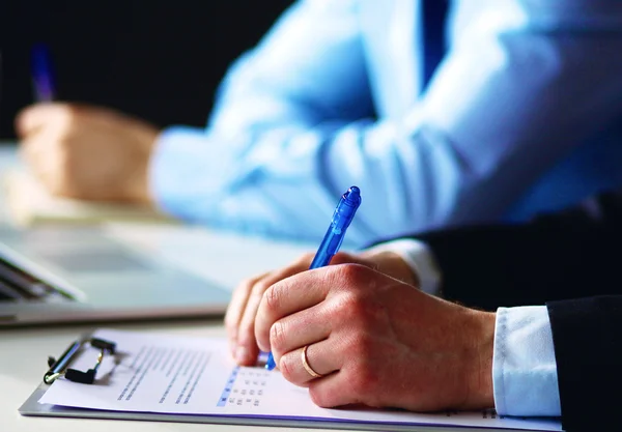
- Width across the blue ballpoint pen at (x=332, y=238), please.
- Close to 0.4 in.
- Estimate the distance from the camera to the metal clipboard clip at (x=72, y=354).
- That's 32.7 in.
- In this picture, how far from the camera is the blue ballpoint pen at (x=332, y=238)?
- Close to 31.8 in.
